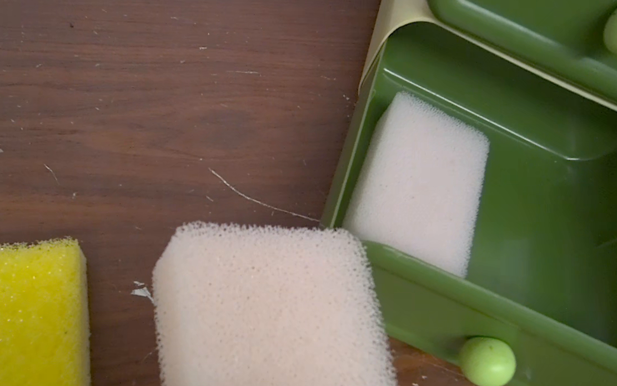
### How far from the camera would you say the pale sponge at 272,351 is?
approx. 105 mm

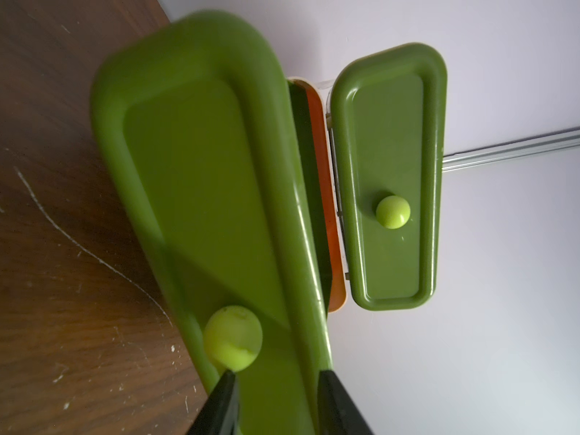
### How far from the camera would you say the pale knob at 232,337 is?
approx. 84 mm

